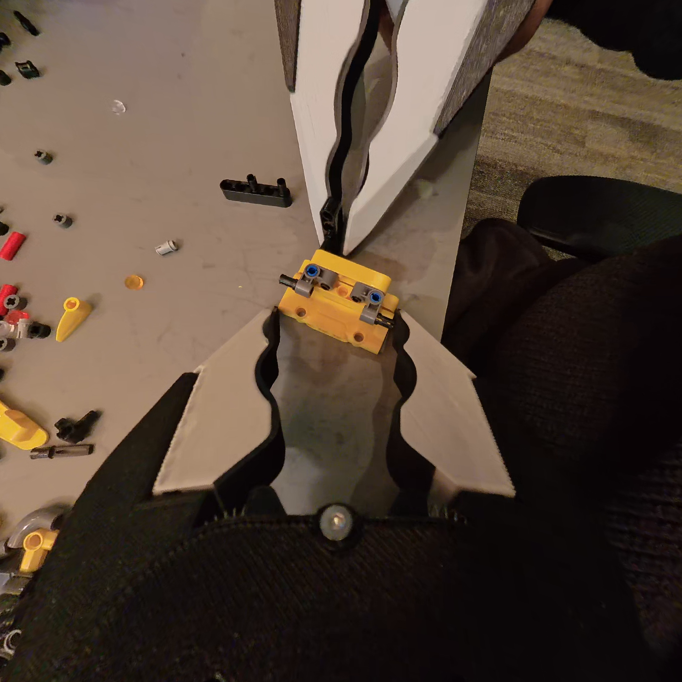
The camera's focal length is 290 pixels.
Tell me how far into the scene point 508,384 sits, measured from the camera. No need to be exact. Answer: The camera is 18 cm from point 508,384.
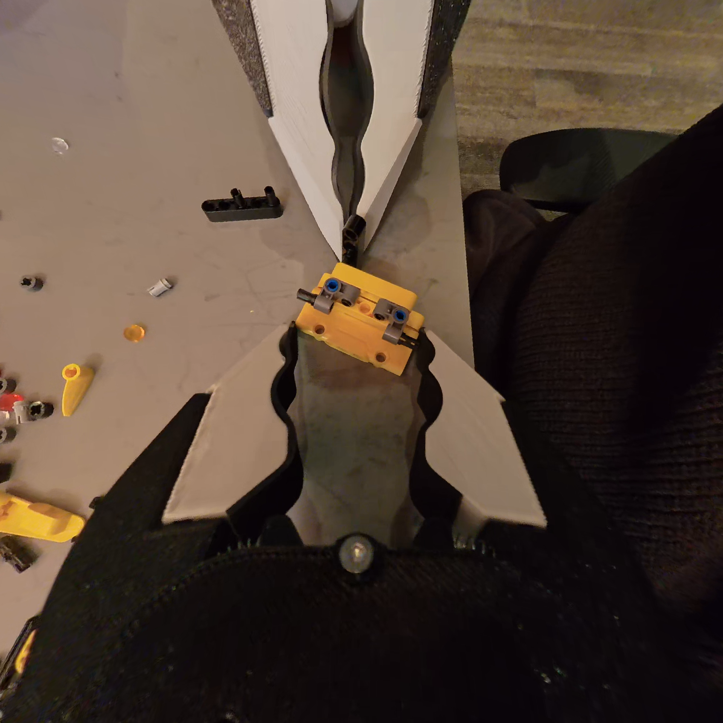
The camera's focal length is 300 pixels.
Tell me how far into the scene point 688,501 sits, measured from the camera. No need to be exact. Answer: The camera is 12 cm from point 688,501.
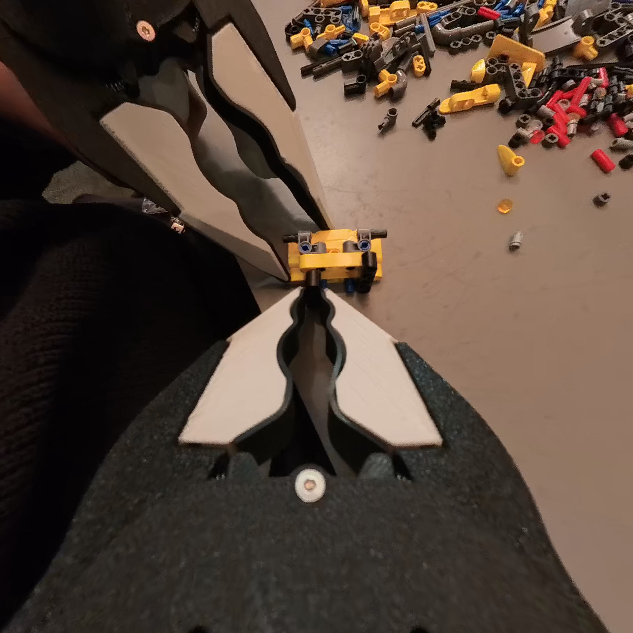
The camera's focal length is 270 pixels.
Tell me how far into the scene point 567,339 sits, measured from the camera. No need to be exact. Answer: The camera is 15 cm from point 567,339.
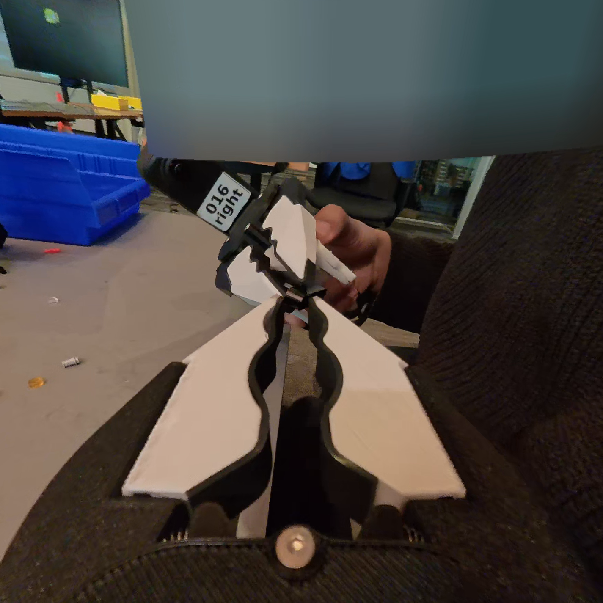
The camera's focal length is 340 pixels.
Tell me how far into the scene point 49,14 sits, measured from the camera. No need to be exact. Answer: The camera is 461 cm from point 49,14.
